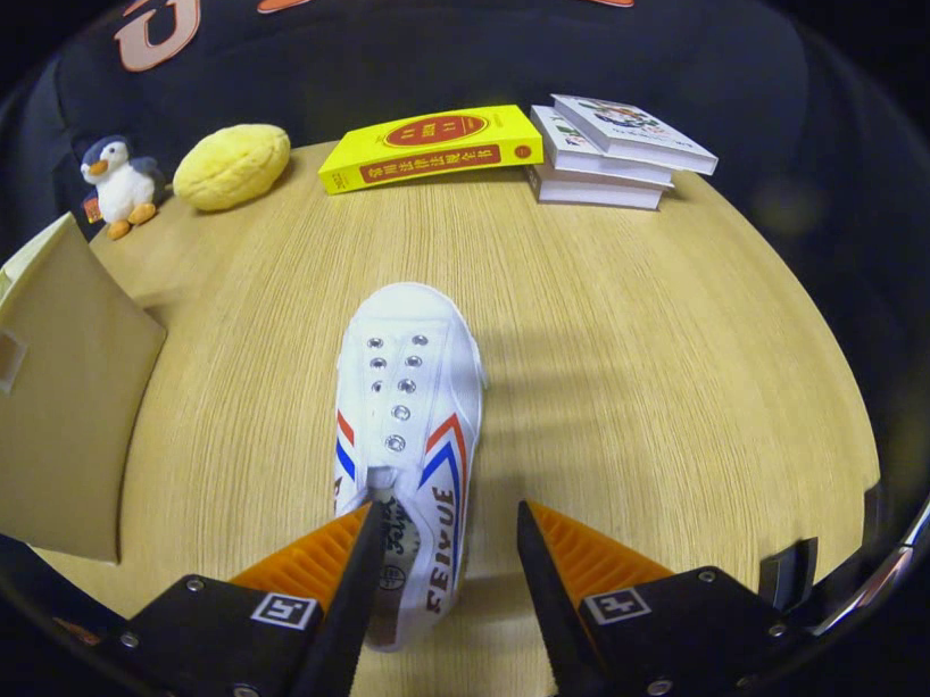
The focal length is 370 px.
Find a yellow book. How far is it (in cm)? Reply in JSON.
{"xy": [466, 138], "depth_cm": 34.1}
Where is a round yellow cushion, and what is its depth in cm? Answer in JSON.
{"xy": [230, 169], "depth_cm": 33.9}
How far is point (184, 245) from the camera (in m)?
0.366
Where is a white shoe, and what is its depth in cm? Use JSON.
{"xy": [412, 374], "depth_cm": 18.8}
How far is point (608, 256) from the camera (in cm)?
30.4
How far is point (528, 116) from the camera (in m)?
0.487
